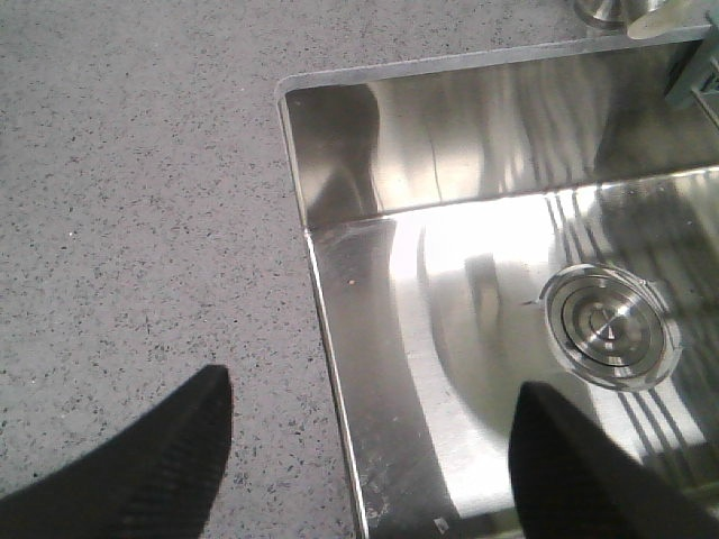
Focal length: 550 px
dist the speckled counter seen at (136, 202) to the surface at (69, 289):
7.0cm
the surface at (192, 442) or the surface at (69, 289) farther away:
the surface at (69, 289)
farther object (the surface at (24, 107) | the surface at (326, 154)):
the surface at (326, 154)
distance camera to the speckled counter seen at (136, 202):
36.5cm
